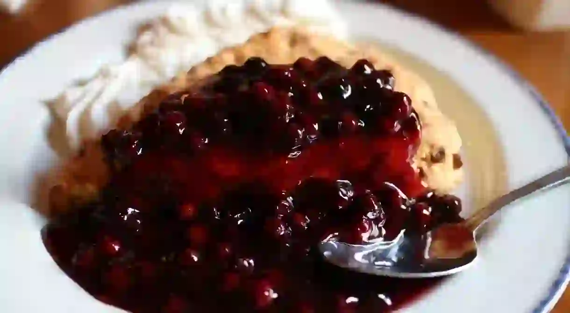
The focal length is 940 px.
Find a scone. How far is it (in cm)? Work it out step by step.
Position in the image: (287, 51)
Opposite edges: (67, 164), (432, 96)
Apparent span = √((432 − 67)² + (164 − 96)²) = 371 px
Physical span ≈ 11.5 cm
Depth = focal length × physical span ÷ apparent span = 940 × 11.5 ÷ 371 = 29.1 cm
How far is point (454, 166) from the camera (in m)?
0.286
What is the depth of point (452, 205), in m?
0.269
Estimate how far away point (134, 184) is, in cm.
26.3
